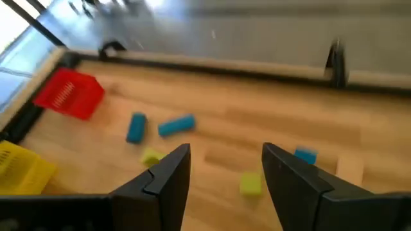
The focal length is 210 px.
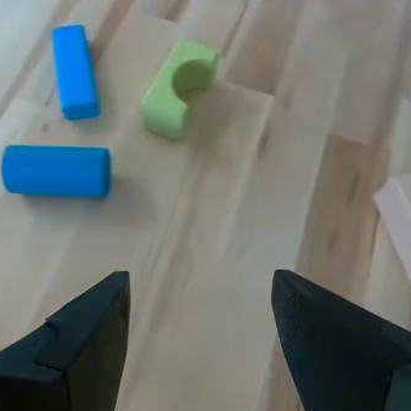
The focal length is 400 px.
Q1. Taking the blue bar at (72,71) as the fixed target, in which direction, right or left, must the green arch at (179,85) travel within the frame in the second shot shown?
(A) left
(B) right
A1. A

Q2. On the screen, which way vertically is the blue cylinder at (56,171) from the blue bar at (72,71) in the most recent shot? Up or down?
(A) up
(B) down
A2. B

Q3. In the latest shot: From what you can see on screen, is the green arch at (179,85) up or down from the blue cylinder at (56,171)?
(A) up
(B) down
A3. A

